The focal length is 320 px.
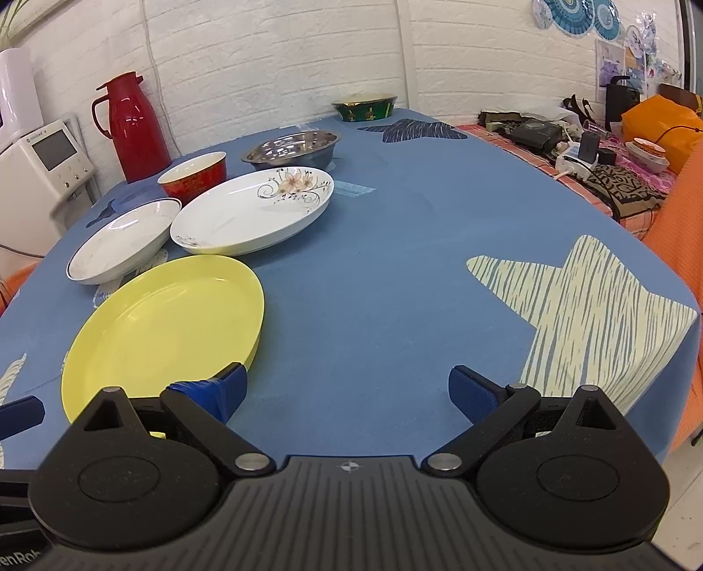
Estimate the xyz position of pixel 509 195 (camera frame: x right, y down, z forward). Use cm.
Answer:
(17.7, -10.2, 32.8)

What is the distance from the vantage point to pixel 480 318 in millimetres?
201

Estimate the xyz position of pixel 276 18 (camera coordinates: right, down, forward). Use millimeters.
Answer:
(-194, -691, 619)

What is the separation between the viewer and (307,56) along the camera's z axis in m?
0.705

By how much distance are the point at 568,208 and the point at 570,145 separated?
1.865ft

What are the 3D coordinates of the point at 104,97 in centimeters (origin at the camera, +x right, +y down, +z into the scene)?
(-62.4, -47.9, 54.7)

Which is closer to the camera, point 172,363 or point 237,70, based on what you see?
point 172,363

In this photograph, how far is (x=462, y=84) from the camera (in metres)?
0.816

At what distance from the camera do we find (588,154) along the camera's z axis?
538mm

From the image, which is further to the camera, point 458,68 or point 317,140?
point 458,68

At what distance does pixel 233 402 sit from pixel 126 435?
65 millimetres

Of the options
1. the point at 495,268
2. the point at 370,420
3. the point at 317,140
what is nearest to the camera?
the point at 370,420

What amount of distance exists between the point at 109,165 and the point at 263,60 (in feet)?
1.776

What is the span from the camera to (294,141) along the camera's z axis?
459 millimetres

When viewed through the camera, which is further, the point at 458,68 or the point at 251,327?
the point at 458,68

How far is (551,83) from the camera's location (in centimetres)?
83.2

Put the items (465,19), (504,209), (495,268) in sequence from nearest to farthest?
(495,268) → (504,209) → (465,19)

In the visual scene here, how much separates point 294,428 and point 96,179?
102.4 centimetres

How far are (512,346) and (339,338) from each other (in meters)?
0.108

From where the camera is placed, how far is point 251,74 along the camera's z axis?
0.702m

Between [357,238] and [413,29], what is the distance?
0.800 meters

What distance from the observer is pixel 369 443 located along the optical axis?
149 mm

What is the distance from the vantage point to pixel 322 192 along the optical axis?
34.0 cm
